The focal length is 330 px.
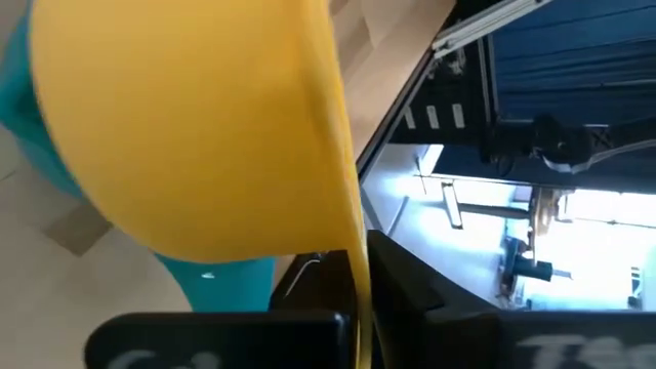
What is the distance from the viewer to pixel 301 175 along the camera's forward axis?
0.061 m

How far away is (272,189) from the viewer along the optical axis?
6.3 centimetres

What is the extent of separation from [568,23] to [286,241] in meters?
3.447

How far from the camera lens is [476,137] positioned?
1.874 feet

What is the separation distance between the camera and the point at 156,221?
68mm

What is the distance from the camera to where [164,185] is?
6.3cm

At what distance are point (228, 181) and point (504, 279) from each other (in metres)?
3.479

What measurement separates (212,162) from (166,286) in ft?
0.368

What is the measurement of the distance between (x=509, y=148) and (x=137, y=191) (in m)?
0.598

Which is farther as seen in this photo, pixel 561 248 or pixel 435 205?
pixel 561 248

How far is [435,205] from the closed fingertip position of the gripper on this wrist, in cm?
251.8

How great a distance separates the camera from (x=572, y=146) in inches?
20.03

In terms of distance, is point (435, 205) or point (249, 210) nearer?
point (249, 210)

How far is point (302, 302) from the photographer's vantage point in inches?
2.41

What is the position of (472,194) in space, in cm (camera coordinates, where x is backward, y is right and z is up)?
(-288.4, 122.6, -5.4)

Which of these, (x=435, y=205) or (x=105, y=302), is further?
(x=435, y=205)

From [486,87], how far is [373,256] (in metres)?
0.521

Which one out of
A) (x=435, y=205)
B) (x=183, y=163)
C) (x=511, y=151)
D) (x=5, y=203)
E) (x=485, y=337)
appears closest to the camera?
(x=485, y=337)

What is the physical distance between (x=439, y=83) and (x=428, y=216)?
6.534ft

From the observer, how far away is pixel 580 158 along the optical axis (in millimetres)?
505

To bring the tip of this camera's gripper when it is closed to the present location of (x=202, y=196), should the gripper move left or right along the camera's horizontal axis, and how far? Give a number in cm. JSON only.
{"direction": "left", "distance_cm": 3.5}

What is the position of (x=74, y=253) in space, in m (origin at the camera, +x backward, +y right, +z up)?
(-0.118, -0.092, -0.024)

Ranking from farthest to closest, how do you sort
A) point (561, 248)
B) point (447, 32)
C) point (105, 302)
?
point (561, 248) → point (447, 32) → point (105, 302)

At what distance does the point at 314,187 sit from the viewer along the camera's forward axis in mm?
63

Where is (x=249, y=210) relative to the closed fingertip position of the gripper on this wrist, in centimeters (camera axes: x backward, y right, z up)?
(4.3, -2.6, 1.5)

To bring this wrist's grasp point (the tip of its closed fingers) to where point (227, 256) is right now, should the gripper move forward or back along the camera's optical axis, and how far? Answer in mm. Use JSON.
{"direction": "back", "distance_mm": 35}

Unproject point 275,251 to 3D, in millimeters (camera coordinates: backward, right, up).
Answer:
(-74, -13, -14)
